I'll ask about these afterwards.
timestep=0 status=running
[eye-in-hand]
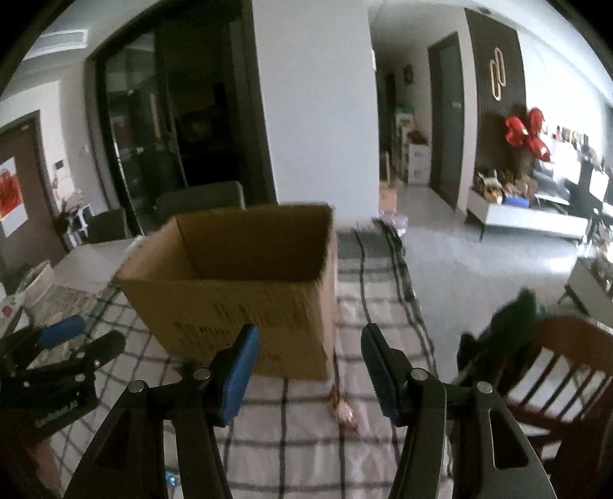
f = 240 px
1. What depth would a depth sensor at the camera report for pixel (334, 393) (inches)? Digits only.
8.7
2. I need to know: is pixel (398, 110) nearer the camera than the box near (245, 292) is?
No
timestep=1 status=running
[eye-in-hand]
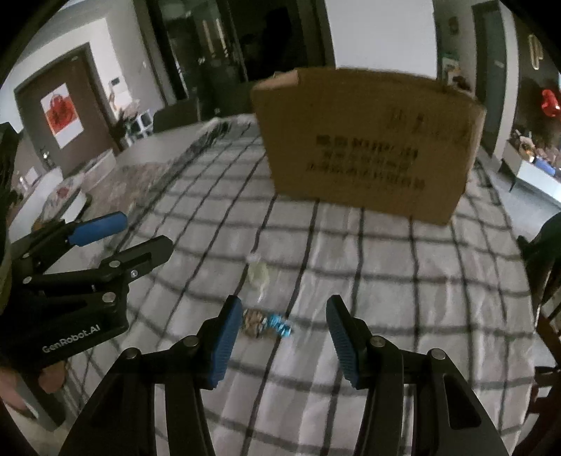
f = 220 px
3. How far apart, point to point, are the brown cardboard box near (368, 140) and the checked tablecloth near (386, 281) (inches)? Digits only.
5.2
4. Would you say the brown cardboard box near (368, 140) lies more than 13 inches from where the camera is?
No
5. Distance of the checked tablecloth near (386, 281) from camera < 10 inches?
Yes
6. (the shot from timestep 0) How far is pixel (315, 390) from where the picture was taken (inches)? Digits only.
9.4
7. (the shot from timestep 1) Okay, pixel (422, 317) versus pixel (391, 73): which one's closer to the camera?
pixel (422, 317)
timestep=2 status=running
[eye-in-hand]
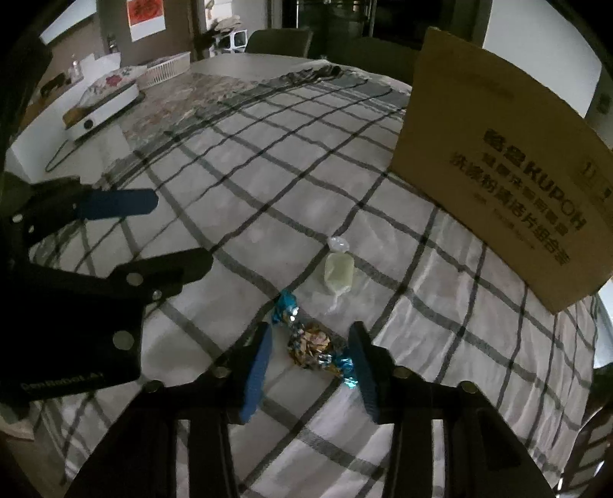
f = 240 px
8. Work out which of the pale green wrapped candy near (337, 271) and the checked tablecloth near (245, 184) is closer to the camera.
pale green wrapped candy
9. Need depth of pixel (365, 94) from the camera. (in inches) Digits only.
13.3
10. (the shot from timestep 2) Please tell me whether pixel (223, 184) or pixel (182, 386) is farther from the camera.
pixel (223, 184)
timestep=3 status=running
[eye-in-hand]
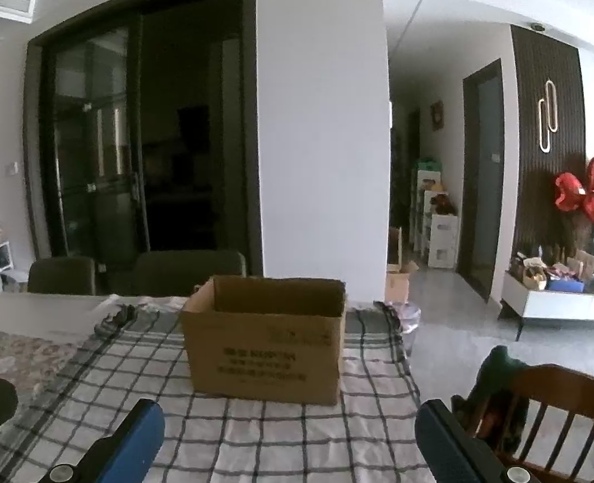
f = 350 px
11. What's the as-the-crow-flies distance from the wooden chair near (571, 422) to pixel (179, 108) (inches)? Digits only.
79.1
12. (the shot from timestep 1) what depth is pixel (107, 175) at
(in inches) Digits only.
24.9
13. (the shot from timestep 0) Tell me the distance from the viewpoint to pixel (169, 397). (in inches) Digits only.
2.5
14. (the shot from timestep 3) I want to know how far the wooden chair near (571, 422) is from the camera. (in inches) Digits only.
14.5
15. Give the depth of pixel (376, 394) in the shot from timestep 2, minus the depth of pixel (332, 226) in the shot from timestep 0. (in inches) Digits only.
-5.9
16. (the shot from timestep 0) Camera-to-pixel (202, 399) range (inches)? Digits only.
2.5
